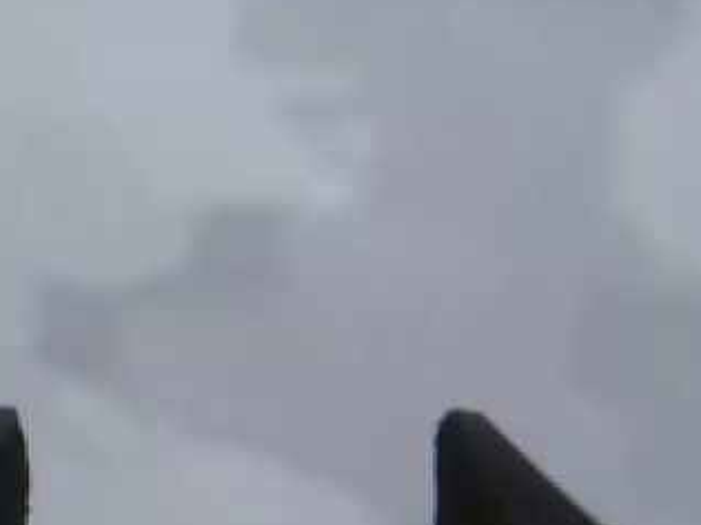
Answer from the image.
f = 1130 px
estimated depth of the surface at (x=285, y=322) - 24.5 centimetres.
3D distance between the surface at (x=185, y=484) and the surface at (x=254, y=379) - 2.8 centimetres.
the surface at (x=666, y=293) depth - 23.8 centimetres.
